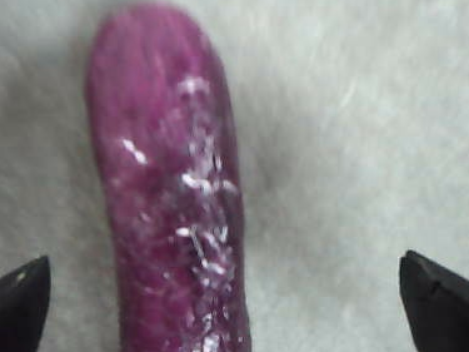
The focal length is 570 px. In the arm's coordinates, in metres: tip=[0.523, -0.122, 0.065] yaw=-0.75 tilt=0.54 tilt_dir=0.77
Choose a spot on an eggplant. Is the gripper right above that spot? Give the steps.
Eggplant: pixel (180, 258)
Where the gripper would land: (225, 271)
Gap right in the image ≈ -0.011 m
Gap up in the image ≈ 0.003 m
Image right, in the arm's axes = (cos(yaw), sin(yaw)) = (cos(-0.75), sin(-0.75)) = (0.732, -0.682)
Image up, in the arm's axes = (-sin(yaw), cos(yaw)) = (0.682, 0.732)
Move = gap right × image right + gap up × image up = -0.011 × (0.732, -0.682) + 0.003 × (0.682, 0.732) = (-0.006, 0.010) m
Goal = tip + move = (0.523, -0.122) + (-0.006, 0.010) = (0.517, -0.112) m
Distance to move = √((-0.006)² + 0.010²) = 0.012 m
Lined up (within 0.02 m)? 0.012 < 0.02, so yes
